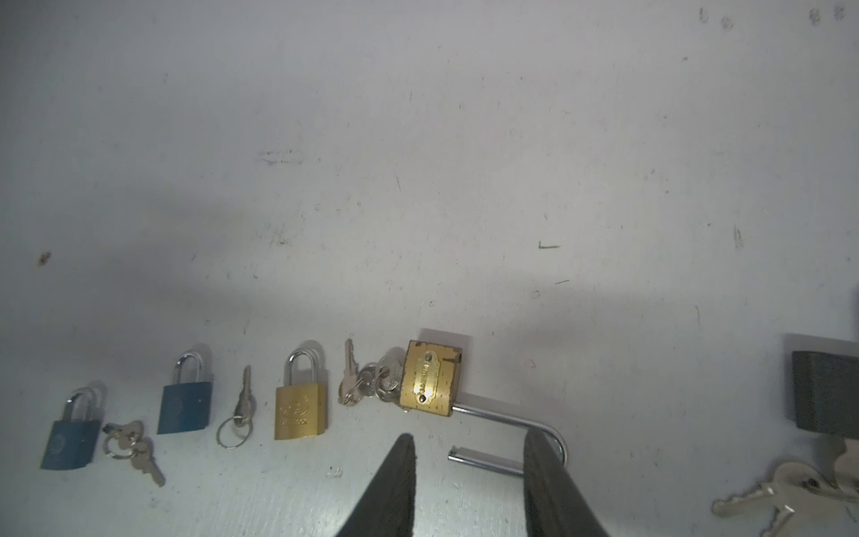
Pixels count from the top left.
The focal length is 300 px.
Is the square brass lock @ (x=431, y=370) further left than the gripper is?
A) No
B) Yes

B

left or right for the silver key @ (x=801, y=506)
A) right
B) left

A

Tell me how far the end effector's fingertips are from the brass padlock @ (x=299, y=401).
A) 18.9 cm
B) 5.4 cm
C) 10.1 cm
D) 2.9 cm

C

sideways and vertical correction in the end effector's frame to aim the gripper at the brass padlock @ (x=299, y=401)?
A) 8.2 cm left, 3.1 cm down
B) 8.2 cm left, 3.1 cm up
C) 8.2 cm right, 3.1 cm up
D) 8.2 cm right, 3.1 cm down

A

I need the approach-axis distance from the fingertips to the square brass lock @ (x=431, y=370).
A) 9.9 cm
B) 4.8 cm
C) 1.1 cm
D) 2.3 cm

B

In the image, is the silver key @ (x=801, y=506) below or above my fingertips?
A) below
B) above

A

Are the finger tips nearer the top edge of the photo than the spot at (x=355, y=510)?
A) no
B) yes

B

